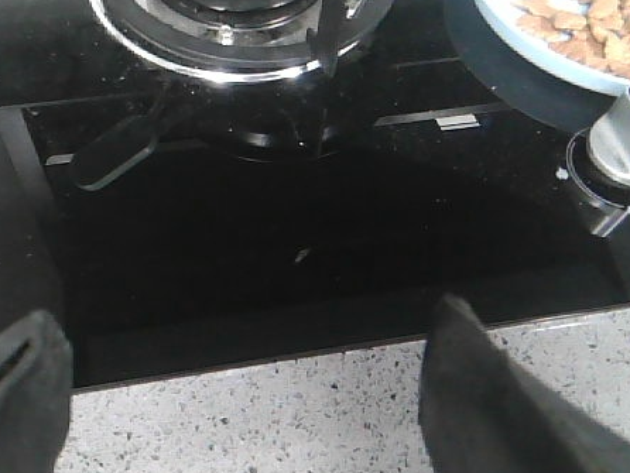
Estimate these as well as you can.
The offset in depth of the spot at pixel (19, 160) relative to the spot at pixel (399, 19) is -8 cm.
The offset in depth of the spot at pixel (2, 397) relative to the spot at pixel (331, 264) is -24 cm.
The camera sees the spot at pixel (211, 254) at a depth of 32 cm.
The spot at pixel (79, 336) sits 29 cm from the camera.
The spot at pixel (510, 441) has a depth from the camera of 9 cm.
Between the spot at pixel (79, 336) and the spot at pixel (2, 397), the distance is 22 cm.
